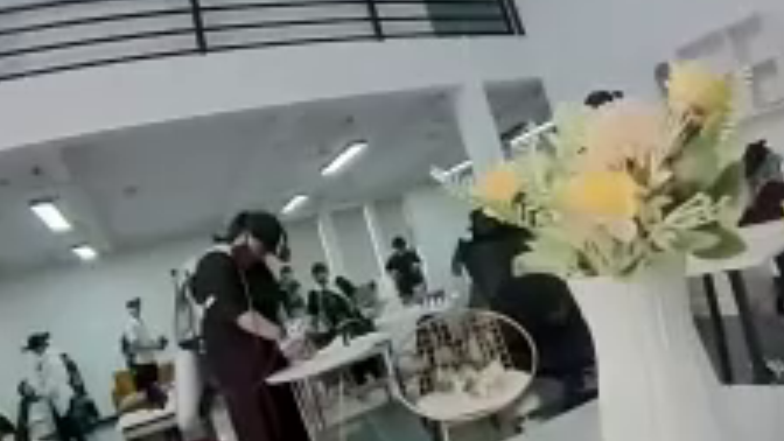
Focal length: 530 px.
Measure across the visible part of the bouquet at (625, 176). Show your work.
True span: about 17.8 cm
Edge pixels: (478, 206), (739, 154)
Span in pixels = sqrt((739 - 478)^2 + (206 - 154)^2) = 266 px
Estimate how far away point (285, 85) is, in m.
3.732
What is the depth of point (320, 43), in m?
3.909
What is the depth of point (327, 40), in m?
4.089
